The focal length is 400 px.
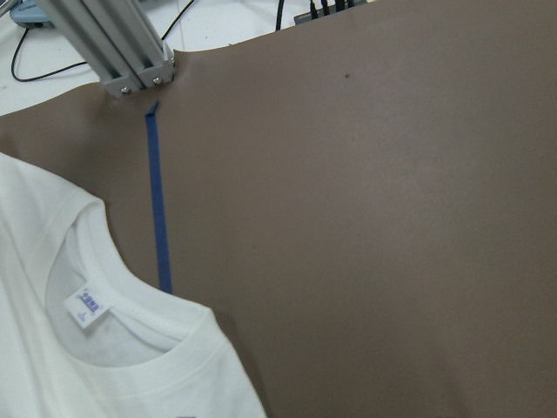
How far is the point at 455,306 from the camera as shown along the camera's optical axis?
267mm

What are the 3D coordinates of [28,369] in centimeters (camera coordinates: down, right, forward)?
(12.3, -19.0, 30.3)

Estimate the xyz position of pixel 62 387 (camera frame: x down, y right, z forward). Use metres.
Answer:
(0.132, -0.159, 0.293)

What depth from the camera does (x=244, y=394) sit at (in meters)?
0.269

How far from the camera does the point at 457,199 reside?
0.970 feet

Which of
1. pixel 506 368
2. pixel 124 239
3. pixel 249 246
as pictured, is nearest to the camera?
pixel 506 368

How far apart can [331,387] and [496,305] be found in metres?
0.121

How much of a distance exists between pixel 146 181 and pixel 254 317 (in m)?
0.156

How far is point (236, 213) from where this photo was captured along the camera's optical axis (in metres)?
0.325

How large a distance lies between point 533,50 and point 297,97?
0.201 metres

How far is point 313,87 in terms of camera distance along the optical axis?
362mm

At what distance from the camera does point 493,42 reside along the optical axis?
345 mm

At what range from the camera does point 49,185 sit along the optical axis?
0.371 metres

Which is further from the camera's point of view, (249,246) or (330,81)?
(330,81)

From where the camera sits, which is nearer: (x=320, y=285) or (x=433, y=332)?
(x=433, y=332)

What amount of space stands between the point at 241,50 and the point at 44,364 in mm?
320

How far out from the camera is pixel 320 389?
0.861ft

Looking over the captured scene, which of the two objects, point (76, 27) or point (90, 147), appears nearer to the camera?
point (76, 27)

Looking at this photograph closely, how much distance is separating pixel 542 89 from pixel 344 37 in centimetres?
17.4

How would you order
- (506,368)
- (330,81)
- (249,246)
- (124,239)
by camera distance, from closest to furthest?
(506,368)
(249,246)
(124,239)
(330,81)

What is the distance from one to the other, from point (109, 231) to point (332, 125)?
0.210 meters

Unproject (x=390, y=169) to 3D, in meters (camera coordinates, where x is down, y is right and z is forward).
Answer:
(-0.030, 0.087, 0.316)

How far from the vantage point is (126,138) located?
0.379m
